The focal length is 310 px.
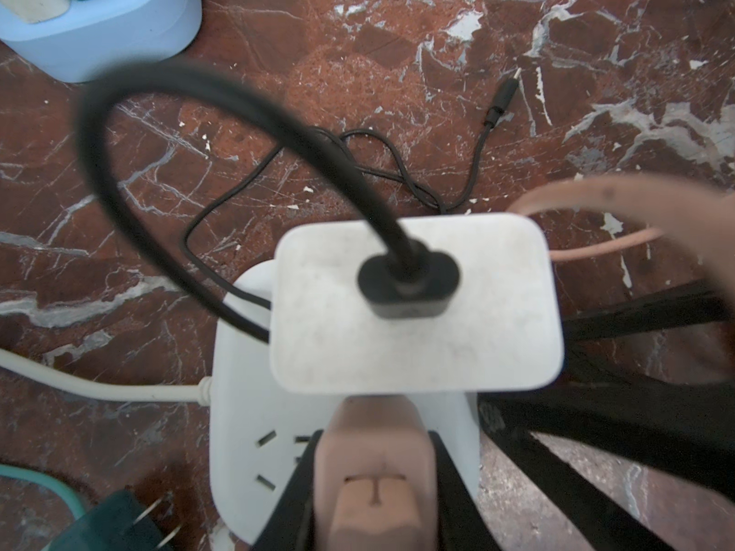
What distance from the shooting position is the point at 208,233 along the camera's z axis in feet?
0.529

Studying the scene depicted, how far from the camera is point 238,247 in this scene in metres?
0.158

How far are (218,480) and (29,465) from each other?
0.112 meters

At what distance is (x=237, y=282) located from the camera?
124 mm

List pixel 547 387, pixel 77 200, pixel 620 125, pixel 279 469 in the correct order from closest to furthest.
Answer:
pixel 547 387 < pixel 279 469 < pixel 620 125 < pixel 77 200

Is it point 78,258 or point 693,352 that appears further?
point 78,258

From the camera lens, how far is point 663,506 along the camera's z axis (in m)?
0.123

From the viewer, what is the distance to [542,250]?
6.0cm

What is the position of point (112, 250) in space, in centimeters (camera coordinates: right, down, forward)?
(-13.1, -1.2, 16.5)

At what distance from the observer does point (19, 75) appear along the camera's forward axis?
7.39 inches

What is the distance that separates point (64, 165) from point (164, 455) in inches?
6.10

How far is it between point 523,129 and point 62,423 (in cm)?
26.2

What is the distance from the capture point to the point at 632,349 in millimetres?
134

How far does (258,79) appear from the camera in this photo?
0.173 m

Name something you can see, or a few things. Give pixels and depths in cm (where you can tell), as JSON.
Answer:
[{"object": "chunky white adapter", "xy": [418, 354], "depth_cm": 5.8}, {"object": "white cord", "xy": [60, 377]}, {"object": "thick black cable", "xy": [207, 95]}, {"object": "thin black wire", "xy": [506, 91]}, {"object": "loose teal plug", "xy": [127, 520], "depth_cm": 12.9}, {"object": "pink plug", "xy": [372, 481]}]

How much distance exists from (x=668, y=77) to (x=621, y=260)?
96 mm

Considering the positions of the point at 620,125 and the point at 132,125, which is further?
the point at 132,125

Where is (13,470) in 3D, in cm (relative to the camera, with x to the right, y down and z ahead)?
(-16.3, 8.4, 14.9)
